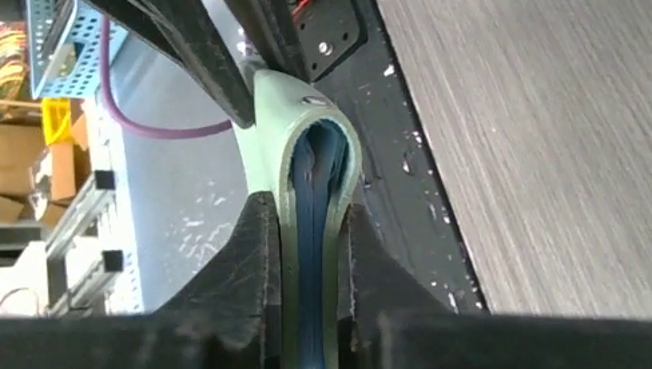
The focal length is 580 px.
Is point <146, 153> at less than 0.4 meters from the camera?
No
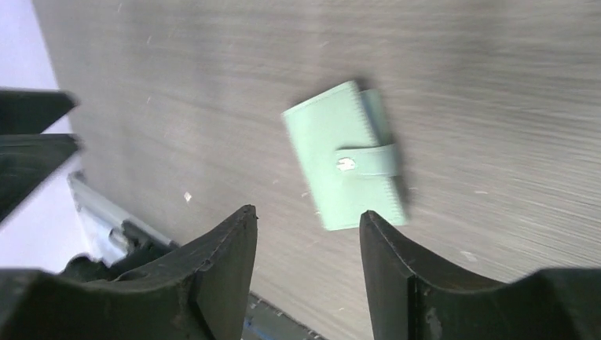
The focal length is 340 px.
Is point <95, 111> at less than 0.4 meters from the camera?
No
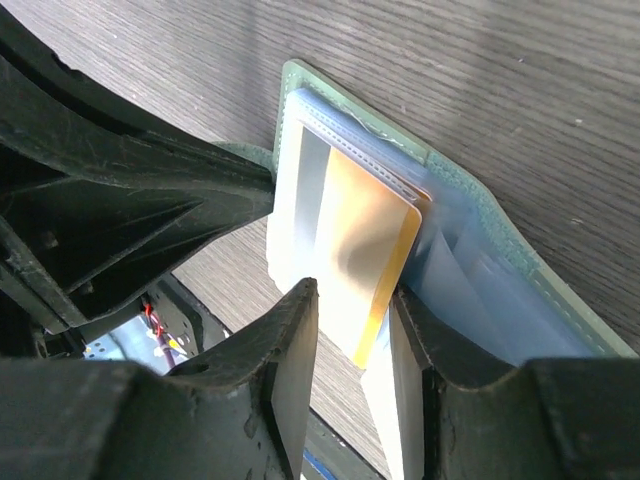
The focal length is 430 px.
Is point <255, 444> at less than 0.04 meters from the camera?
No
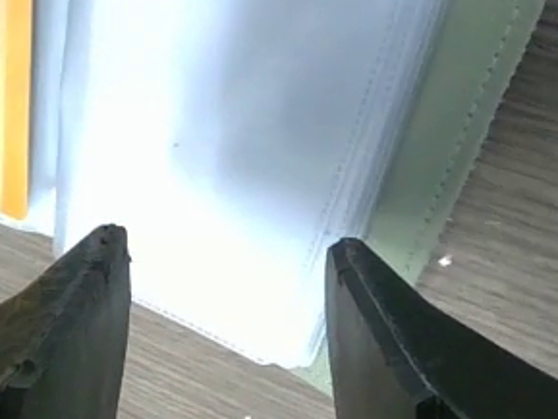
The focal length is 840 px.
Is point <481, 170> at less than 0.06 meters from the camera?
No
